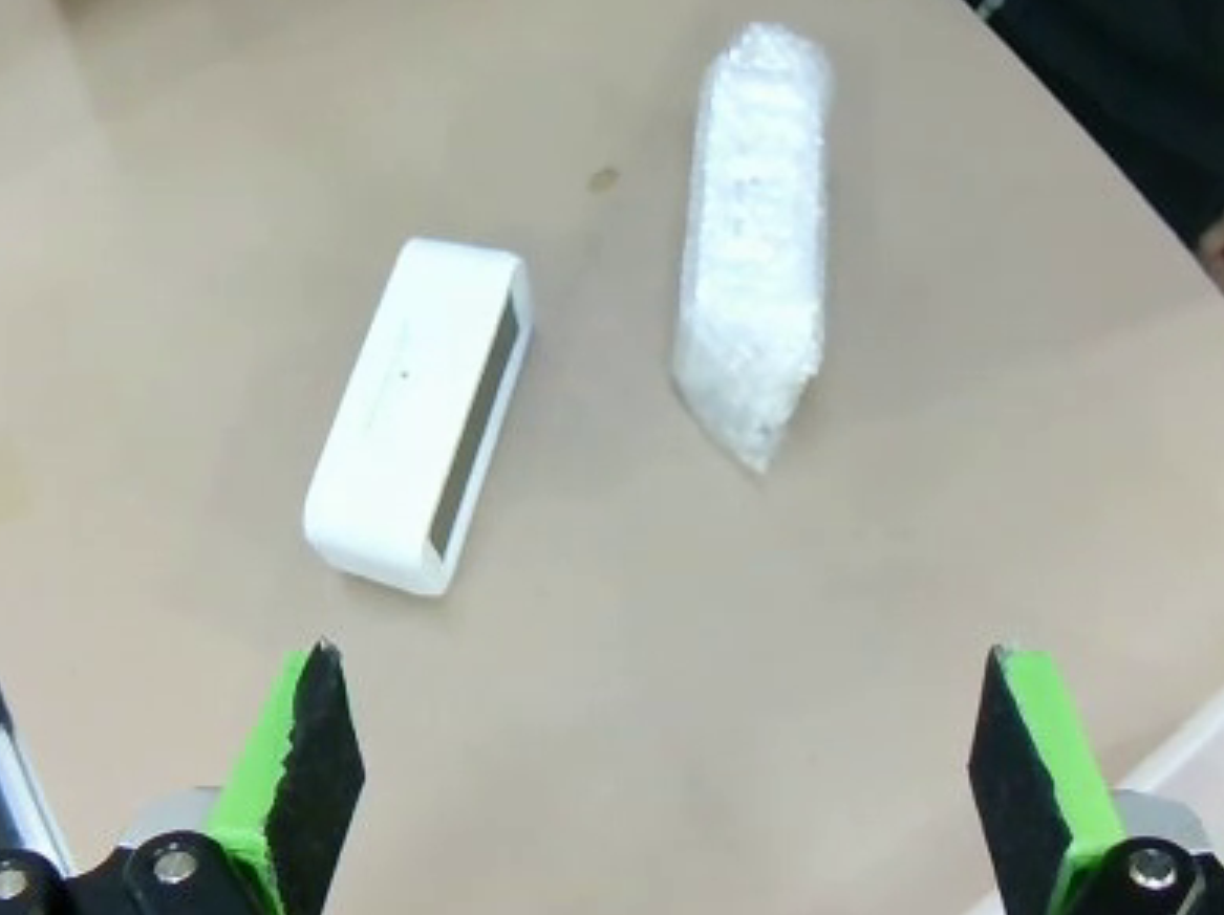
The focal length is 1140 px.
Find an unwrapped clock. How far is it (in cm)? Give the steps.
Pixel: (416, 407)
Edge pixels: (366, 581), (472, 245)
Size in the image = √((472 - 366)² + (581 - 245)²) = 352 px
True size ≈ 13.8 cm
Distance = focal length × true size / size in the image = 1140 × 13.8 / 352 = 44.7 cm
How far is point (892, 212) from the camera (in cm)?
54.5
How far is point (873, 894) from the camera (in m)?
0.410
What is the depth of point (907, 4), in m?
0.606
